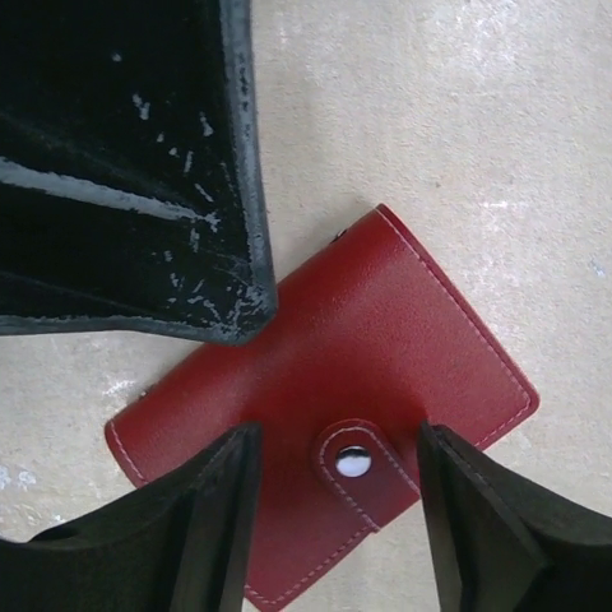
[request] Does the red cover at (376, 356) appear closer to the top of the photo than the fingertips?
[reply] yes
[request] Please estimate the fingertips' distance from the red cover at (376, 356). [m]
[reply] around 0.03 metres
